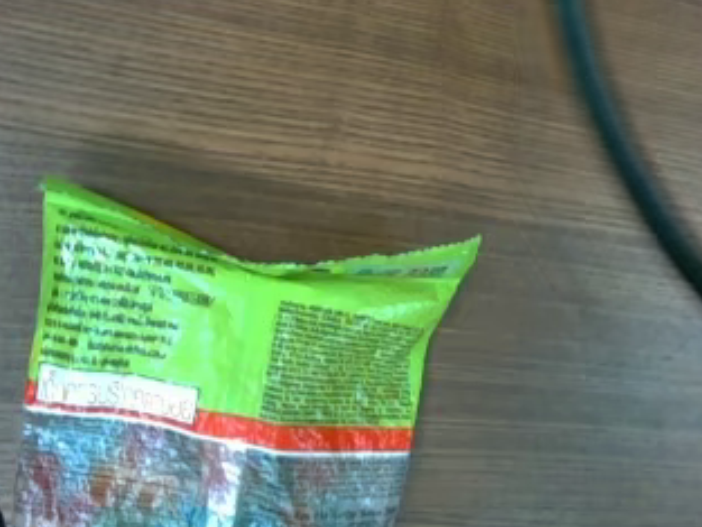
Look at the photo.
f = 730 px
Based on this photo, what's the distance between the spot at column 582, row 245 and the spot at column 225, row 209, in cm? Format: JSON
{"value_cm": 14.1}
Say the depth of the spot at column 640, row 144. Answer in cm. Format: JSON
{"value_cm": 29.5}
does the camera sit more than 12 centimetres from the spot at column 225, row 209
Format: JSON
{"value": true}
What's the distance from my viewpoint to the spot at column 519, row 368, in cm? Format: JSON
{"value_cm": 28.6}
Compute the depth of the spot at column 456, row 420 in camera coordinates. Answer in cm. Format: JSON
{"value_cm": 28.1}
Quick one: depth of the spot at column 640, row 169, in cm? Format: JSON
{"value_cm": 29.5}
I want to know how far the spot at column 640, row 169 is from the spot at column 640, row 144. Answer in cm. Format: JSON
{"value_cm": 1.0}
